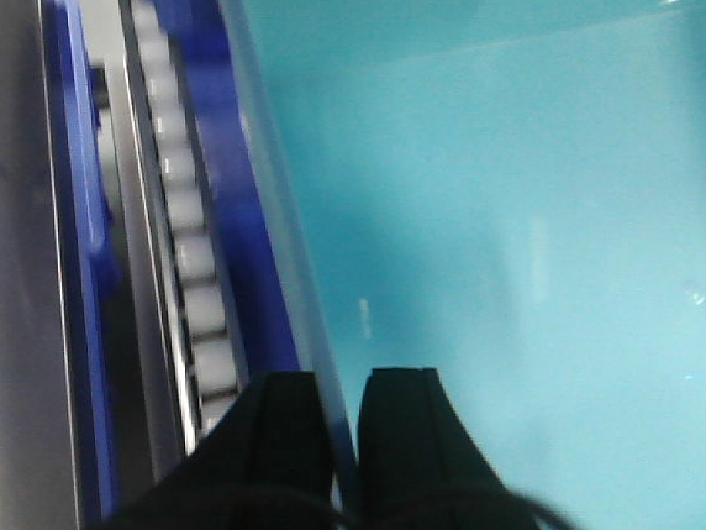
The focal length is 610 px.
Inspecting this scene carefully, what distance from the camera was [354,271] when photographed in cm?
22.0

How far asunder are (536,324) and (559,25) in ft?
0.365

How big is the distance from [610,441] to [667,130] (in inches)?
4.54

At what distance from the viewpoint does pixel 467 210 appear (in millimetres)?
217

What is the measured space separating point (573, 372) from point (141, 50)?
38.1 cm

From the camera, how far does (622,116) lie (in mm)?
228

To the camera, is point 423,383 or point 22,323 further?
point 22,323

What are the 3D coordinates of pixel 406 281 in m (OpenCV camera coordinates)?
(0.019, 0.006, 0.217)

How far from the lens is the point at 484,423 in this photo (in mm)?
211

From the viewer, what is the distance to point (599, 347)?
8.54 inches

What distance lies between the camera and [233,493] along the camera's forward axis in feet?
0.246

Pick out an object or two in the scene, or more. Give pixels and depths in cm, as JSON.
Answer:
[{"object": "blue bin", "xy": [509, 274], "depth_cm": 21.6}, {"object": "roller track", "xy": [189, 262], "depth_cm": 37.5}]

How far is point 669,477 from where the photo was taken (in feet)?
0.717

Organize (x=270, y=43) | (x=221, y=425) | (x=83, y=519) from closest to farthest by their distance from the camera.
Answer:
1. (x=221, y=425)
2. (x=270, y=43)
3. (x=83, y=519)

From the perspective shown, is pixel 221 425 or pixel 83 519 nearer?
pixel 221 425

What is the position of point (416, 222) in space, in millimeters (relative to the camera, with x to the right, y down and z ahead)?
(22, -15, 216)

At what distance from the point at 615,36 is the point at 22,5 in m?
0.379

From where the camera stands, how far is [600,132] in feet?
0.740
